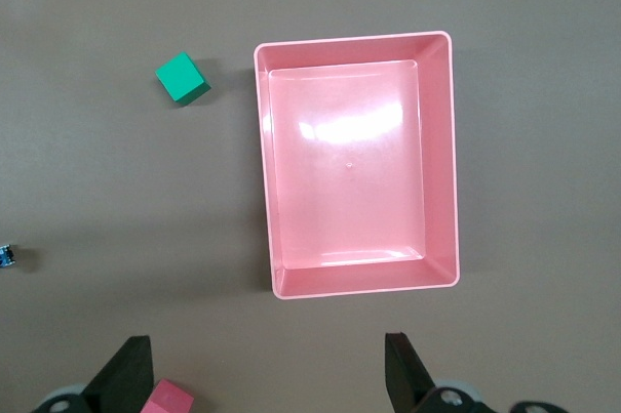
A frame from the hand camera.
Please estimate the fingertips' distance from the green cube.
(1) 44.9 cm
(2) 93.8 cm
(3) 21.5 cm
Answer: 1
